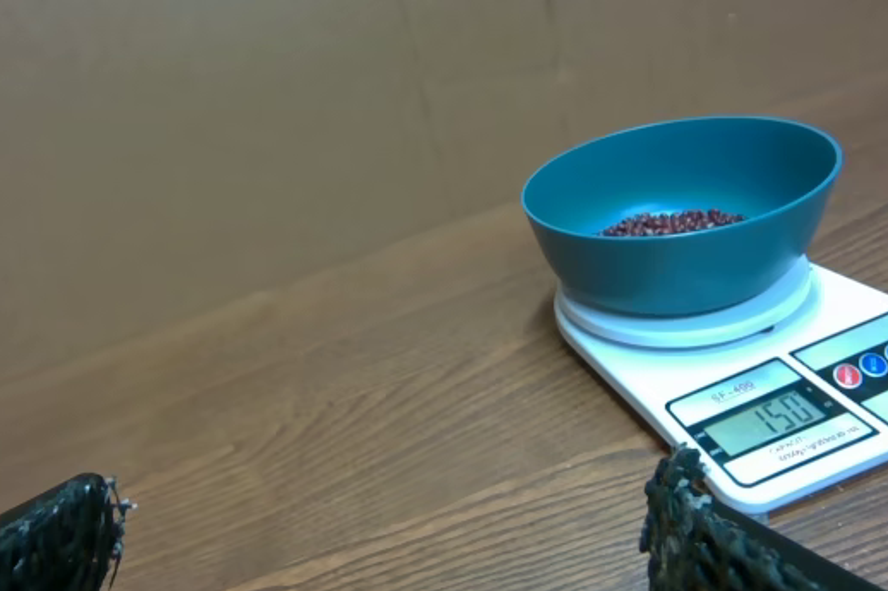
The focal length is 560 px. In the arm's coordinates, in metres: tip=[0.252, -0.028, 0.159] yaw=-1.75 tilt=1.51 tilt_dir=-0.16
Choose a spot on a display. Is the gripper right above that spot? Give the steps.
Display: at (784, 413)
Where the gripper would land: below the picture
Error right in the picture ≈ 0.155 m
Error up in the picture ≈ 0.140 m
Picture right, in the arm's axes = (cos(yaw), sin(yaw)) = (cos(-1.75), sin(-1.75)) = (-0.178, -0.984)
Picture up, in the arm's axes = (-sin(yaw), cos(yaw)) = (0.984, -0.178)
Move = error right × picture right + error up × picture up = 0.155 × (-0.178, -0.984) + 0.140 × (0.984, -0.178) = (0.110, -0.177) m
Goal = tip + move = (0.252, -0.028) + (0.110, -0.177) = (0.362, -0.205) m
Length of the move = √(0.110² + (-0.177)²) = 0.208 m
Lined up (within 0.02 m)? 0.208 ≥ 0.02, so no
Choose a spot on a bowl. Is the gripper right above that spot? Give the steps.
Bowl: at (750, 165)
Where the gripper would land: below the picture
Error right in the picture ≈ 0.218 m
Error up in the picture ≈ 0.290 m
Picture right, in the arm's axes = (cos(yaw), sin(yaw)) = (cos(-1.75), sin(-1.75)) = (-0.178, -0.984)
Picture up, in the arm's axes = (-sin(yaw), cos(yaw)) = (0.984, -0.178)
Move = error right × picture right + error up × picture up = 0.218 × (-0.178, -0.984) + 0.290 × (0.984, -0.178) = (0.247, -0.266) m
Goal = tip + move = (0.252, -0.028) + (0.247, -0.266) = (0.499, -0.294) m
Length of the move = √(0.247² + (-0.266)²) = 0.363 m
Lined up (within 0.02 m)? 0.363 ≥ 0.02, so no
